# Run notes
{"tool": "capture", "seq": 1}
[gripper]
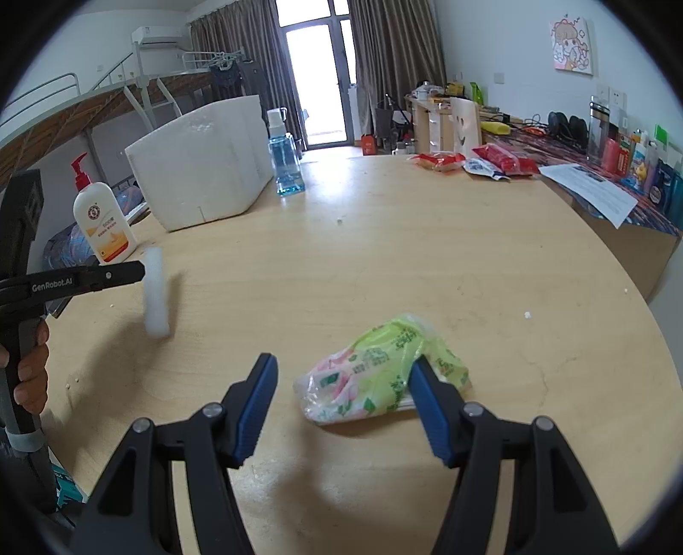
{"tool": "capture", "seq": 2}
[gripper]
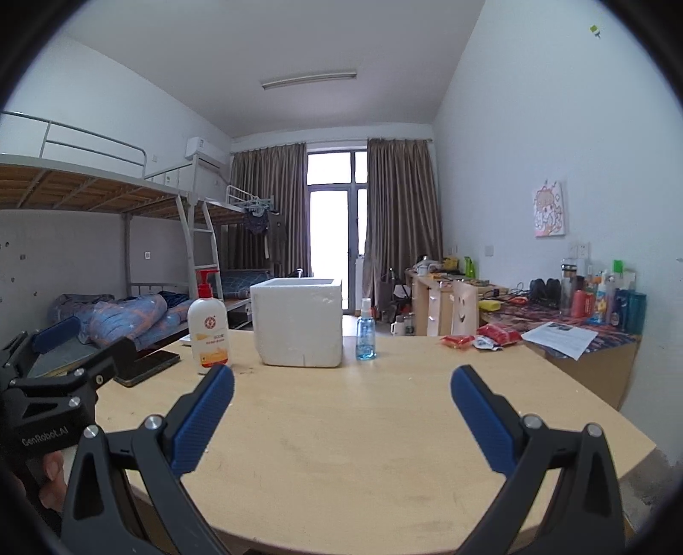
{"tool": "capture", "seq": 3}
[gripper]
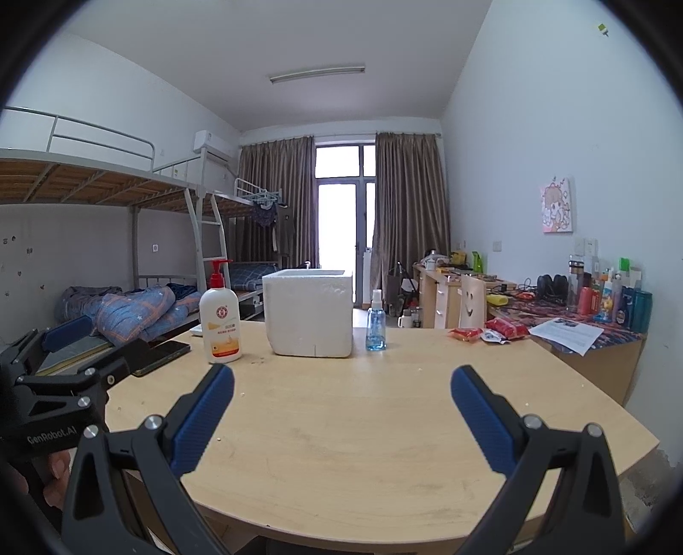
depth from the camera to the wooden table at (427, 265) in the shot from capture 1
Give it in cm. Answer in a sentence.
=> It's roughly 20.6 centimeters from the lens.
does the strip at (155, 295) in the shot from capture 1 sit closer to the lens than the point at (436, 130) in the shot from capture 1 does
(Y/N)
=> Y.
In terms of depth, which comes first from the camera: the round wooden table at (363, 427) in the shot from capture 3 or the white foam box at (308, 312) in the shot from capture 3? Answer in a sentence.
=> I'd say the round wooden table.
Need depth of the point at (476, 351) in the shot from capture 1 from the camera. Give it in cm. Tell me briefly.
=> About 14.4 centimeters.
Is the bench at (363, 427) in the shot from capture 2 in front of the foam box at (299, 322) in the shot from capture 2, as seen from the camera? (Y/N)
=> Y.
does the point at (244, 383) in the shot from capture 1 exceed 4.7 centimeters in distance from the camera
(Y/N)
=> Y.
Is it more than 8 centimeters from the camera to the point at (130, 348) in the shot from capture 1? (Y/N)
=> Y.
